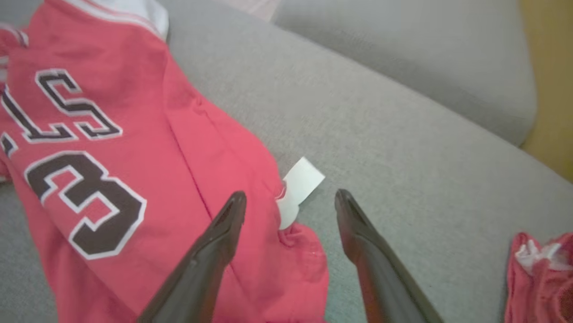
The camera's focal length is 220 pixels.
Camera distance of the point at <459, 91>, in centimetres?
40 centimetres
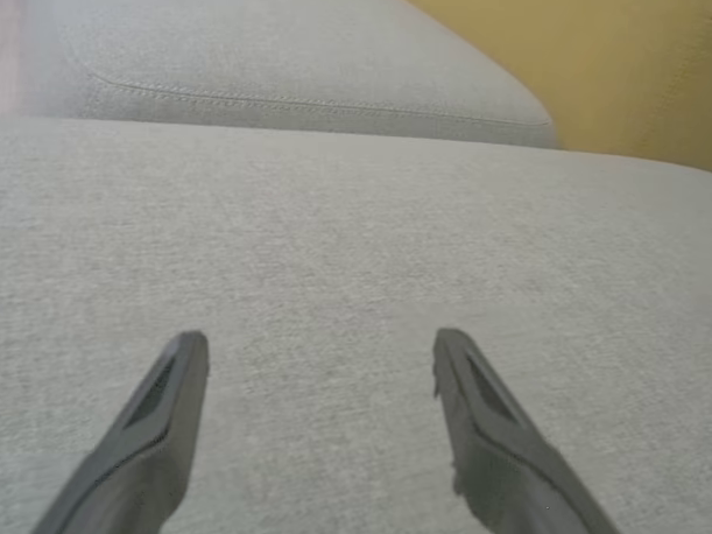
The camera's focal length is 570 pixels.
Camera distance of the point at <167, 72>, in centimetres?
47 centimetres
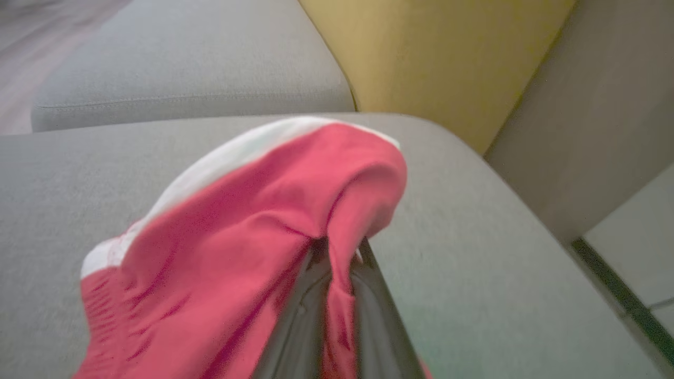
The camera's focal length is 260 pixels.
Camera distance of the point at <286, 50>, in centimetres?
55 centimetres
